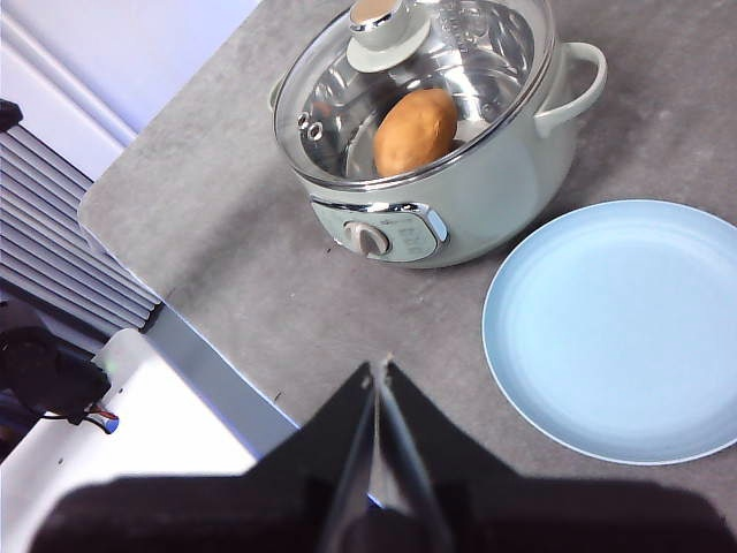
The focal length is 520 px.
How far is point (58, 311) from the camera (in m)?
1.51
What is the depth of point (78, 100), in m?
1.31
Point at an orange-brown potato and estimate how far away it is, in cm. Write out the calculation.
Location: (415, 130)
Edges: (374, 144), (458, 115)
Span in pixels = √((458 − 374)² + (144 − 115)²) = 89 px
Physical span ≈ 7.9 cm
Distance from the camera = focal length × physical span ÷ span in pixels = 520 × 7.9 ÷ 89 = 46.2 cm
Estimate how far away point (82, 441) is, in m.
0.55
